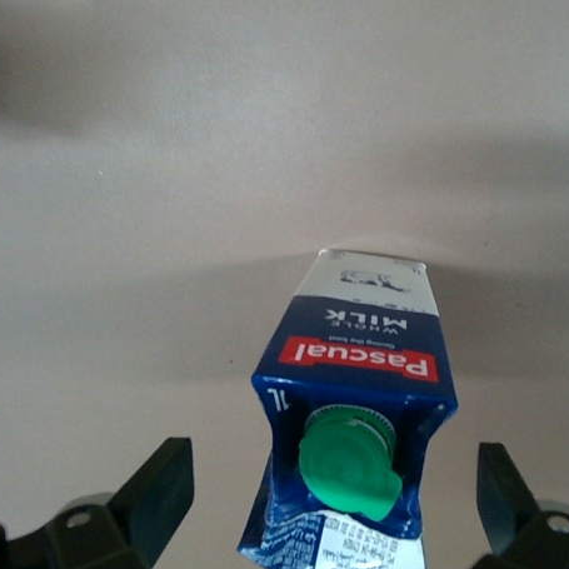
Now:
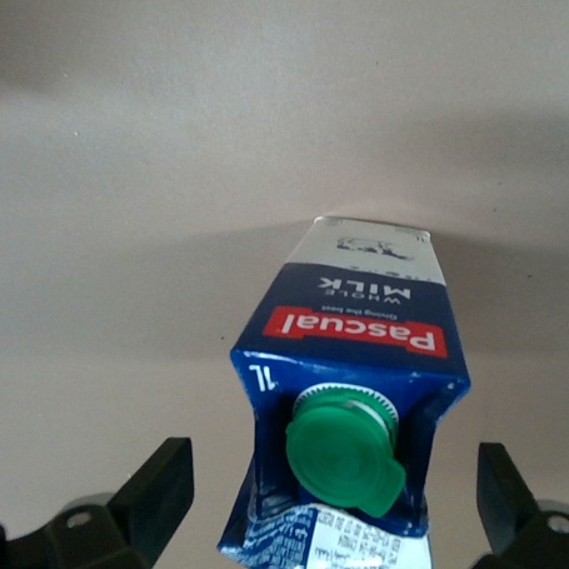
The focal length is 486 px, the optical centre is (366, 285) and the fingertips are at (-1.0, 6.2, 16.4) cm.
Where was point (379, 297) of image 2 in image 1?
[379, 327]
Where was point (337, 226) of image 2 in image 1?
[340, 259]
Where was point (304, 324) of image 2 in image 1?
[314, 352]
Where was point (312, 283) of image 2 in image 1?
[319, 314]
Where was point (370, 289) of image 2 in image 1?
[371, 320]
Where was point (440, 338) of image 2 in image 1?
[433, 365]
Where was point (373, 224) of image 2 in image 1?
[373, 257]
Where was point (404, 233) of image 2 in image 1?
[402, 265]
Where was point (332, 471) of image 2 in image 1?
[338, 480]
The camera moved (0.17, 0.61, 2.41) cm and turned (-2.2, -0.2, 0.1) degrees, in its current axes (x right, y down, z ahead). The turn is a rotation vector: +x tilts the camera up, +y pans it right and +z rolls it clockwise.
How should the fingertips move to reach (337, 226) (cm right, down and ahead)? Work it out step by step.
Match in image 1: (340, 259)
Lens distortion: small
Without the rotation = (340, 259) rotated by (2.2, 0.2, -0.1) degrees = (342, 240)
Shift in y = 240 - 226 = 14 px
Pixels from centre = 240 - 285 = -45 px
Depth = (focal length * move down - pixels from centre * move ahead) / shift = (486 * 0.61 - (-45) * 2.41) / 14 = (296.46 - (-108.45)) / 14 = 404.91 / 14 = 28.9 cm
Right of the camera = (x - centre x) * depth / focal length = (337 - 366) * 28.9 / 486 = -1.7 cm
Down from the camera = (y - centre y) * depth / focal length = (226 - 285) * 28.9 / 486 = -3.5 cm
Offset = (right, down, depth) - fingertips = (-1.7, -3.5, 28.9) - (-1.0, 6.2, 16.4) = (-0.7, -9.7, 12.5) cm
Between the fingers? no
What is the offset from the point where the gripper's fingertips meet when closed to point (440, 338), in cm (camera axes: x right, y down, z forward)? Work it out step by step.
Match in image 1: (433, 365)
Lens distortion: small
Without the rotation = (433, 365) rotated by (2.2, 0.2, -0.1) degrees = (434, 346)
Shift in y = 346 - 338 = 8 px, too small to triangulate
Depth: about 15.0 cm
Right of the camera = (x - centre x) * depth / focal length = (440 - 366) * 15.0 / 486 = 2.3 cm
Down from the camera = (y - centre y) * depth / focal length = (338 - 285) * 15.0 / 486 = 1.6 cm
Offset = (right, down, depth) - fingertips = (2.3, 1.6, 15.0) - (-1.0, 6.2, 16.4) = (3.3, -4.6, -1.4) cm
Between the fingers? no
